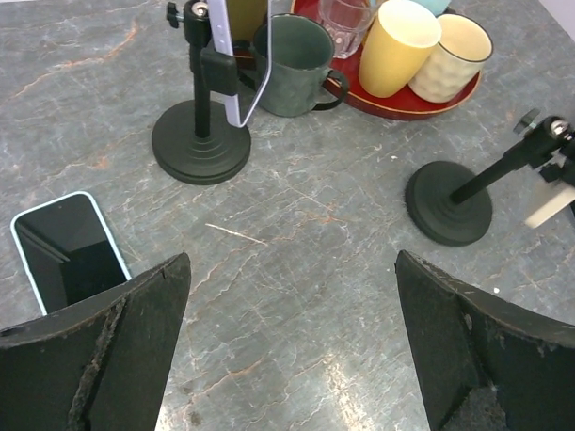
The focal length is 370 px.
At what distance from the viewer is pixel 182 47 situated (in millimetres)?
493

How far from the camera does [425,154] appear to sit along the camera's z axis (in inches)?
19.35

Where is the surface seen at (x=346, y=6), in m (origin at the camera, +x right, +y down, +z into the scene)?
(0.074, -0.263, 0.457)

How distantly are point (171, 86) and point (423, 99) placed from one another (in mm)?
347

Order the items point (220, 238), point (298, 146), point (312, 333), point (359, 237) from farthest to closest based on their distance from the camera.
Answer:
point (298, 146) > point (359, 237) > point (220, 238) > point (312, 333)

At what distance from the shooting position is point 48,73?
1.441ft

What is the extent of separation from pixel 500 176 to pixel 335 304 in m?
0.21

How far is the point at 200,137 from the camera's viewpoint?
414 mm

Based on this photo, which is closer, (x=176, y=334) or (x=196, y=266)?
(x=176, y=334)

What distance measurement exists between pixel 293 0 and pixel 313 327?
455mm

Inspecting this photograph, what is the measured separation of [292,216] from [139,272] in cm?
16.8

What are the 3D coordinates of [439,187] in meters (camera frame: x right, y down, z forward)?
(0.188, -0.034, 0.449)

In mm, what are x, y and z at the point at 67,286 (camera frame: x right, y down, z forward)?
(-199, 64, 336)

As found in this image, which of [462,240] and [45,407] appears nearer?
[45,407]

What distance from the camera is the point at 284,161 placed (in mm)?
447

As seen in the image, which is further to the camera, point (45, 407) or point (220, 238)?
point (220, 238)

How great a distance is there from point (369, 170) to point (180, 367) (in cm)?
30.7

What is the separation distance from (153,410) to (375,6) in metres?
0.50

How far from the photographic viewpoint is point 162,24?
504mm

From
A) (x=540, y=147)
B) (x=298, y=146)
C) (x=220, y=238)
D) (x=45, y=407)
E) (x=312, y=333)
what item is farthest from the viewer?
(x=298, y=146)

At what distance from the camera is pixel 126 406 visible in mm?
95

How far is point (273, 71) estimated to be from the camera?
406 millimetres

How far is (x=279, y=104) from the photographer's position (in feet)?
1.48
